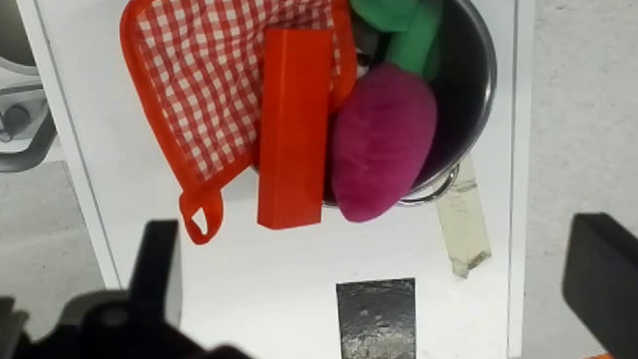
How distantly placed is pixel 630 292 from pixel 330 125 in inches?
8.26

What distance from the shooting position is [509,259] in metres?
0.43

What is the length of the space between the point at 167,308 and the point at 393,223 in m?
0.30

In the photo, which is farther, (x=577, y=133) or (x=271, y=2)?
(x=577, y=133)

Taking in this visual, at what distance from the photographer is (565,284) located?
6.74 inches

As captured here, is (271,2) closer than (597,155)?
Yes

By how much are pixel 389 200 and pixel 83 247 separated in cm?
117.8

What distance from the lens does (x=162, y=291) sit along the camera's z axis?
123 mm

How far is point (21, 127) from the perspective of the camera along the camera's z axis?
74.3cm

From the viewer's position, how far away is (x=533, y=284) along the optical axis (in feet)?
4.83

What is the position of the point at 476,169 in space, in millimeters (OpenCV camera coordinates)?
(87, -6, 406)

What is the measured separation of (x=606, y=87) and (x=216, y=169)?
109.8cm

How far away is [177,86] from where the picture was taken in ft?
0.98

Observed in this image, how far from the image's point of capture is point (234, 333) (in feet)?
1.50

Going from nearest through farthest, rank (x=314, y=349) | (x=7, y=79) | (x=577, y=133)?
(x=314, y=349) → (x=7, y=79) → (x=577, y=133)

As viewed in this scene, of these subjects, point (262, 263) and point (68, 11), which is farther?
point (262, 263)

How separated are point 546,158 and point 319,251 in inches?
39.26

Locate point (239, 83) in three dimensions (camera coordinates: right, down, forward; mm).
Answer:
(-36, -44, 321)

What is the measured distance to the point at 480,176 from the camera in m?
0.41

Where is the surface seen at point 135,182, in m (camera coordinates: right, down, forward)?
(-0.106, 0.002, 0.400)

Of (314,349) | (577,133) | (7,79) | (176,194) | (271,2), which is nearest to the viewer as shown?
(271,2)

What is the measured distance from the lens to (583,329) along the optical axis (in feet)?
5.06

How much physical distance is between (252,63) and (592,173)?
1.16 m
